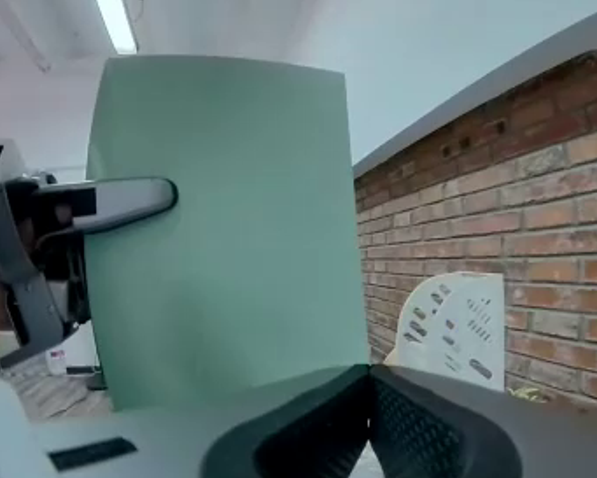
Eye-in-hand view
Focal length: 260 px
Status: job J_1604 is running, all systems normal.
**From this vantage point, how far off is the point at (484, 144)?**
534 millimetres

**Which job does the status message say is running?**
J_1604

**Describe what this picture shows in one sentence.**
A wrist or gripper camera looks past dark gripper fingers at a flat green sheet held by another gripper, with white slotted panels and a brick wall behind.

**Which of the point at (578, 97) and the point near (454, 326) is the camera farther from?**
the point at (578, 97)

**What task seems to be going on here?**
Handling a flat green sheet with grippers

**Estimate depth: the point near (226, 231).**
200 millimetres

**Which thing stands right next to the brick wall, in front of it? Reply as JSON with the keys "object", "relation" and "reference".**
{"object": "white panels with slotted holes", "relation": "in front of", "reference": "brick wall"}

